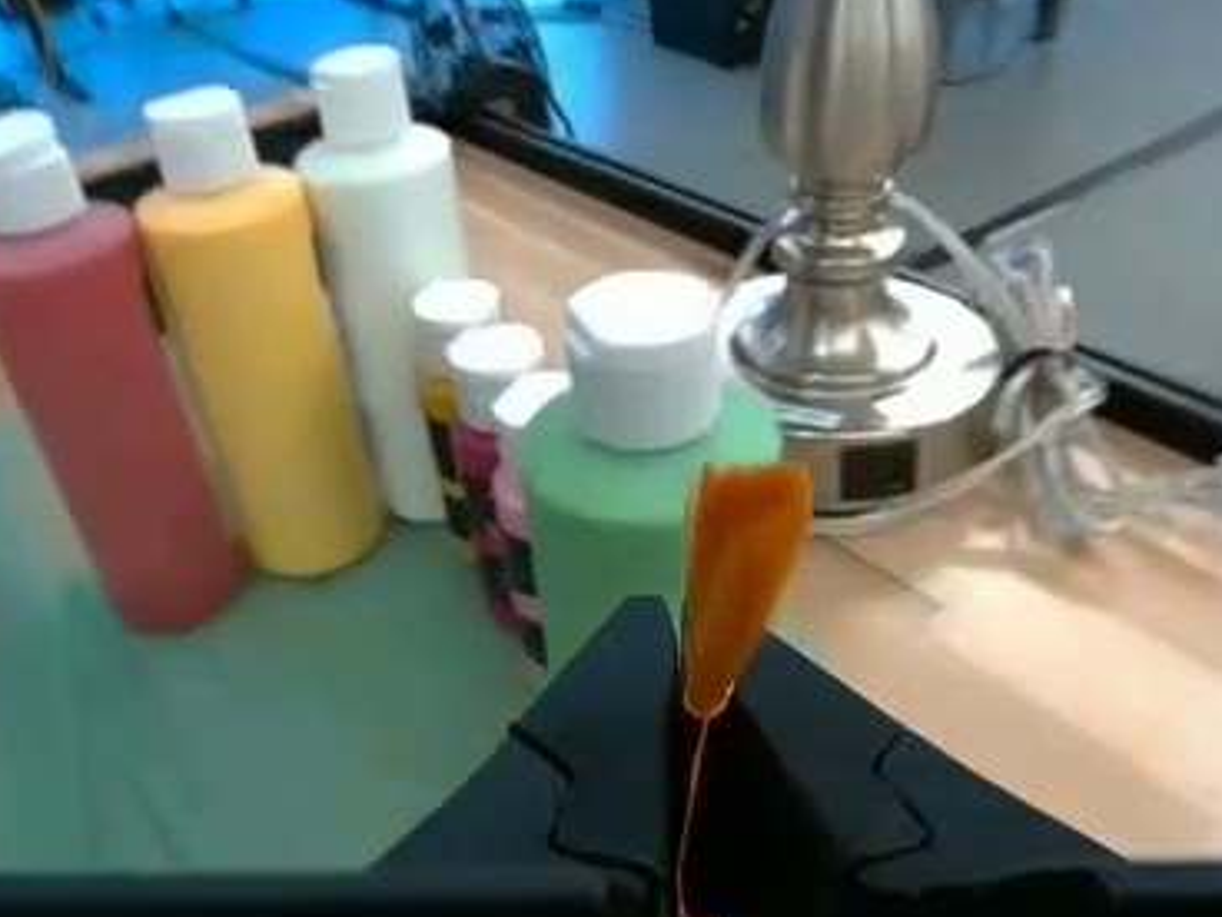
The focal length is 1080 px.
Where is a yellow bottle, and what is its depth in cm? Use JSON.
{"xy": [220, 220], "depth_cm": 30.6}
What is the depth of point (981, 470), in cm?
37.6
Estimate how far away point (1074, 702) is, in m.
0.315
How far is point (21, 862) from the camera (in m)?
0.300
